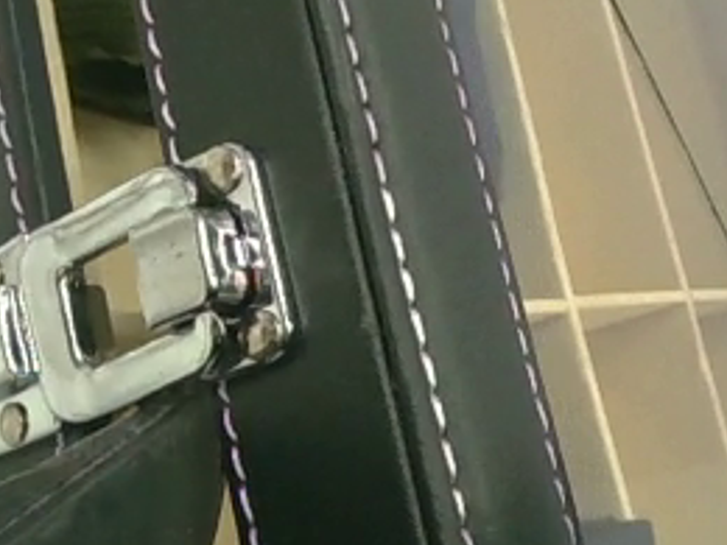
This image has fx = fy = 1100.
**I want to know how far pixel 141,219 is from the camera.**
About 13.0 cm.

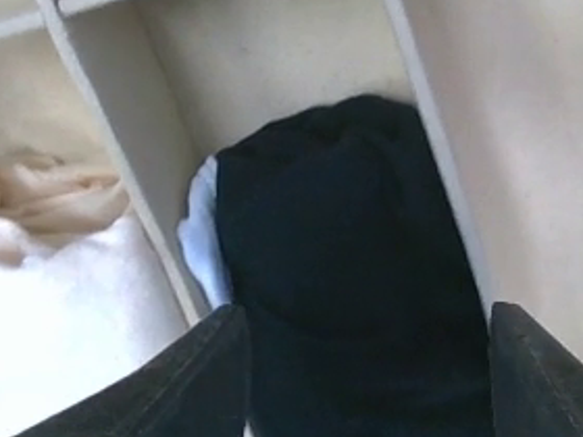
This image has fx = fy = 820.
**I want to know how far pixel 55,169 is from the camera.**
About 20.3 cm.

